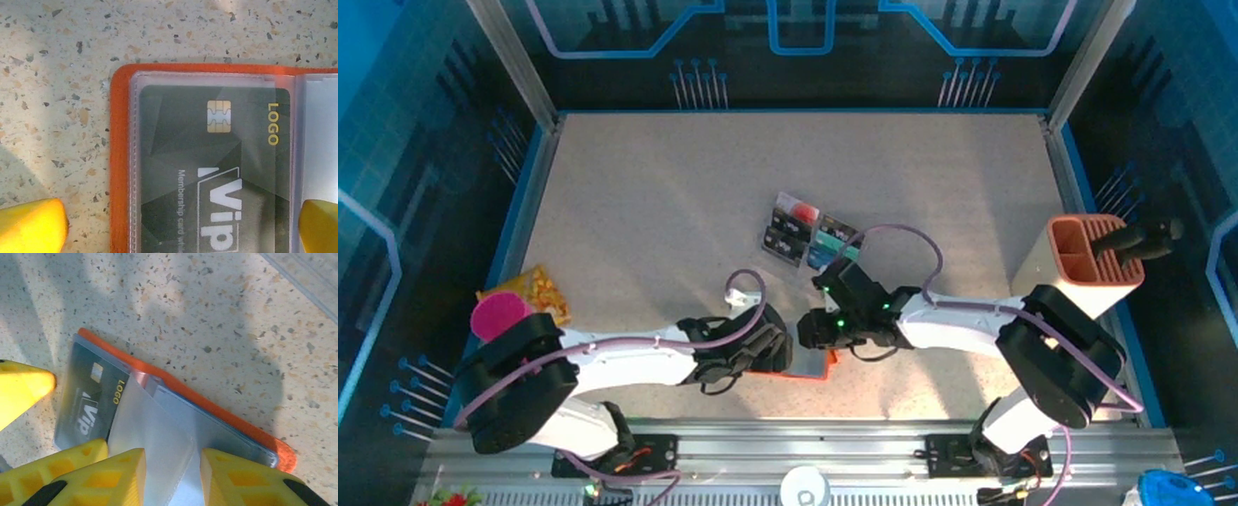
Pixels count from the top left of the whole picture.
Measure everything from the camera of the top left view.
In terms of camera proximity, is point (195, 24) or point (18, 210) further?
point (195, 24)

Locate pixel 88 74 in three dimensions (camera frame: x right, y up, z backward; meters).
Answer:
(-0.029, 0.019, -0.097)

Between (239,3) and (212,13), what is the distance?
1.2 centimetres

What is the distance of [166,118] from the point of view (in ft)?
0.314

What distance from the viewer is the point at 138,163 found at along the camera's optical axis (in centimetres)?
9.5

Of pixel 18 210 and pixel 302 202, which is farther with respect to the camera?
pixel 302 202

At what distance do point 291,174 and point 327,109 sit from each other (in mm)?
27

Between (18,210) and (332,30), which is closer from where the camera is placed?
(18,210)

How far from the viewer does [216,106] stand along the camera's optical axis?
0.095 m

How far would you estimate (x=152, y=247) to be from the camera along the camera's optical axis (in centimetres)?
9.6

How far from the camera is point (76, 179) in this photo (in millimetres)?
97

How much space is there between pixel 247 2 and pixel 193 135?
0.058 m

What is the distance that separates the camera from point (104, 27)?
97mm

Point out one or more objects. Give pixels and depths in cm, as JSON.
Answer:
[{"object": "black card", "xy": [218, 177], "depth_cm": 9.7}]

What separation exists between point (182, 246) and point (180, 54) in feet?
0.228

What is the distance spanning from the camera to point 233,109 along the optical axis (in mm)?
92

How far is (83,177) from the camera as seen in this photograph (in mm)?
97

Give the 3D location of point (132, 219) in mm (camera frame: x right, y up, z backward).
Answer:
(-13, -32, -96)
